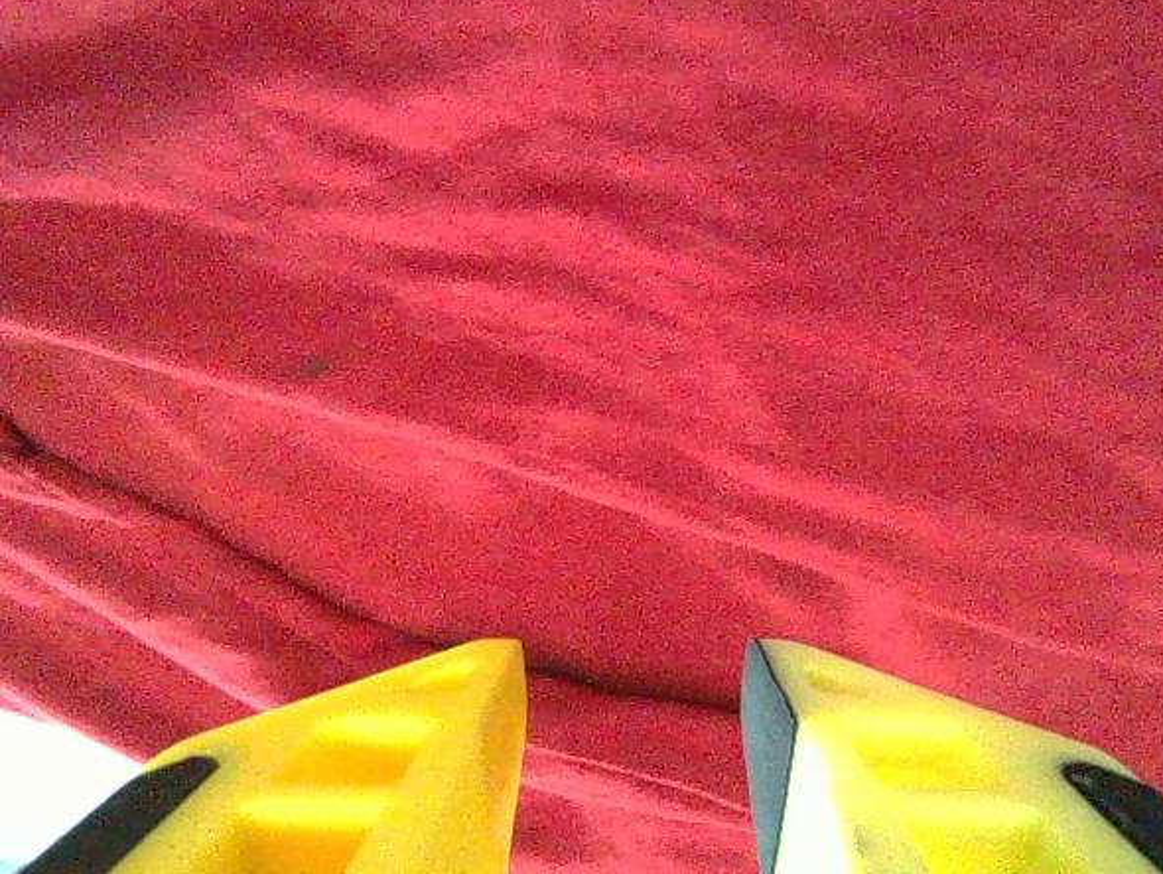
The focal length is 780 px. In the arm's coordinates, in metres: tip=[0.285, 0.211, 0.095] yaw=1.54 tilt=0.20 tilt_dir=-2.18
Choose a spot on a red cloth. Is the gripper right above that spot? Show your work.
Red cloth: pixel (633, 300)
Where the gripper would land: (696, 432)
Error right in the picture ≈ -0.014 m
Error up in the picture ≈ 0.028 m
Picture right, in the arm's axes = (cos(yaw), sin(yaw)) = (cos(1.54), sin(1.54)) = (0.031, 1.000)
Picture up, in the arm's axes = (-sin(yaw), cos(yaw)) = (-1.000, 0.031)
Move = error right * picture right + error up * picture up = -0.014 * (0.031, 1.000) + 0.028 * (-1.000, 0.031) = (-0.028, -0.013) m
Target = tip + move = (0.285, 0.211) + (-0.028, -0.013) = (0.257, 0.198) m
Length of the move = sqrt((-0.028)^2 + (-0.013)^2) = 0.031 m
Lined up (within 0.02 m)? 0.031 >= 0.02, so no
